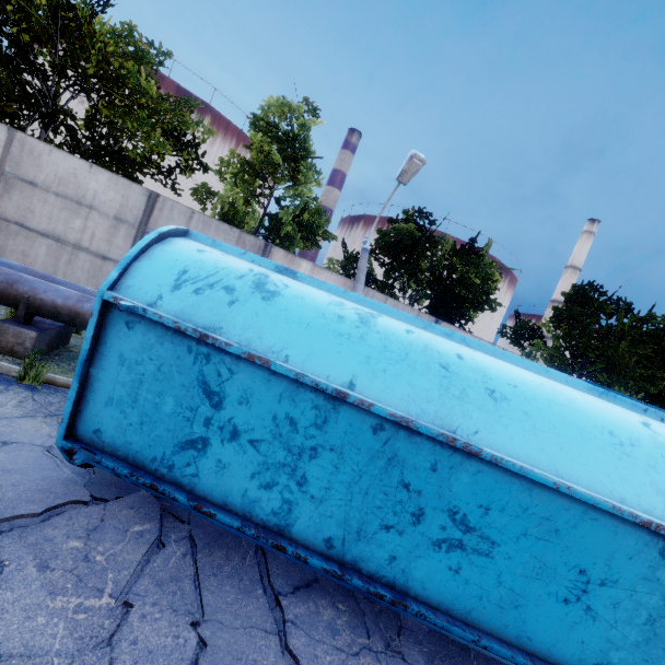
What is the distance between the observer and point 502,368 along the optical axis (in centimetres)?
313

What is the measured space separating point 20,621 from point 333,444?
223 centimetres

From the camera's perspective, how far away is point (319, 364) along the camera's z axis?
271 centimetres

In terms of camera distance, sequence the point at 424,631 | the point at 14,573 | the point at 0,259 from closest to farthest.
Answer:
1. the point at 14,573
2. the point at 424,631
3. the point at 0,259

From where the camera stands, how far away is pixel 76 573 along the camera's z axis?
254cm

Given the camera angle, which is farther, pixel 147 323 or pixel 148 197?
pixel 148 197

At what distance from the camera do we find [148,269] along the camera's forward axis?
3.00m

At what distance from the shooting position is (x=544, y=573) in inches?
99.4

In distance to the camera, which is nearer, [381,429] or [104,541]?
[381,429]

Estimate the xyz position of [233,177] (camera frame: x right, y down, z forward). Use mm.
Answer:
(-4100, -6394, 14595)

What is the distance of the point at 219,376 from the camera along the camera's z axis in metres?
2.77

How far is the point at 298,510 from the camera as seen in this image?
2.76 m

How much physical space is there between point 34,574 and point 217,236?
25.3 ft

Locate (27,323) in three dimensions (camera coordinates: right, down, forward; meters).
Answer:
(-5.05, -0.15, 5.77)

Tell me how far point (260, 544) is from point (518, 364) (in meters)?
2.92

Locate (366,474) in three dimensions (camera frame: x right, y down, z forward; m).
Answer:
(0.26, 1.09, 2.66)

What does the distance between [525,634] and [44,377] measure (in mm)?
6401

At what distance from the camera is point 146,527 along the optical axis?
3.12 meters

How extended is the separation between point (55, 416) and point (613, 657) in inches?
239

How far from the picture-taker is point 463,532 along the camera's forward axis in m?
2.58

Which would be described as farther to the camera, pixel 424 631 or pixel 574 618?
pixel 424 631

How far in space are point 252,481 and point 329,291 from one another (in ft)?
6.38

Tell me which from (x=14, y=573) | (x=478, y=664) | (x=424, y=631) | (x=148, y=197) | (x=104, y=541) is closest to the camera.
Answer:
(x=14, y=573)
